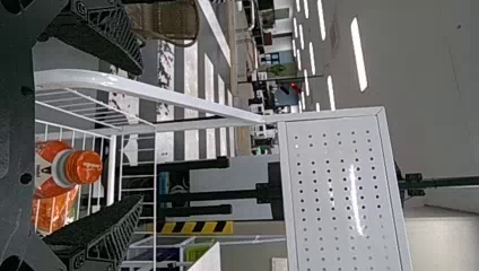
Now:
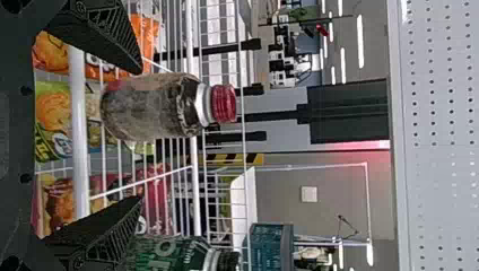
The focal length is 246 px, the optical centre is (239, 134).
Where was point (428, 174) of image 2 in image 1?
out of view
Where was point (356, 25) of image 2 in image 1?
[327, 83]
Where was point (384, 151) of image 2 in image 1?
hidden
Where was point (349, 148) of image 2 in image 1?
hidden
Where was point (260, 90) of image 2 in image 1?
[225, 164]
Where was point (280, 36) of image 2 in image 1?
[260, 91]
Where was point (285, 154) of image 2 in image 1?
[254, 222]
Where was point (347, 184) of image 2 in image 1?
hidden
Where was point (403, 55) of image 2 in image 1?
[296, 213]
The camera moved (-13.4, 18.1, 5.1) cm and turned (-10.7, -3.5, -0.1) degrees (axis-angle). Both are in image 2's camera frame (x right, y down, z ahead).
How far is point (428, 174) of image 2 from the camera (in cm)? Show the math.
Same point in image 1: out of view, so can't triangulate
Estimated depth ≈ 37.7 cm
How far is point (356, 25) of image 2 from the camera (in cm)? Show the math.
Same point in image 1: (327, 83)
Lens distortion: small
Without the rotation = (327, 83) rotated by (10.7, 3.5, 0.1) degrees = (350, 31)
Parallax in x = 350 - 356 = -6 px, too small to triangulate
Estimated depth ≈ 588.4 cm
